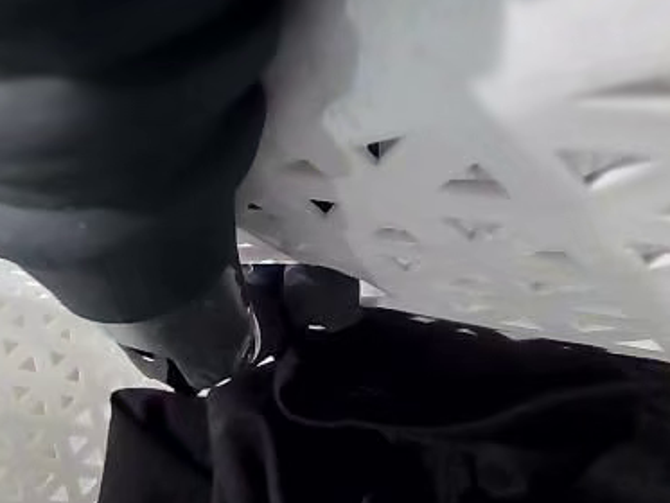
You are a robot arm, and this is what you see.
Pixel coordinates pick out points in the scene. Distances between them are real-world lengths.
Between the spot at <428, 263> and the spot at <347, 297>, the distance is 3 cm.
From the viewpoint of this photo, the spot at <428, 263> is 10 cm away.
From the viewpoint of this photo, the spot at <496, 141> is 6 cm away.
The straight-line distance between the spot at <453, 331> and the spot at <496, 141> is 9 cm.
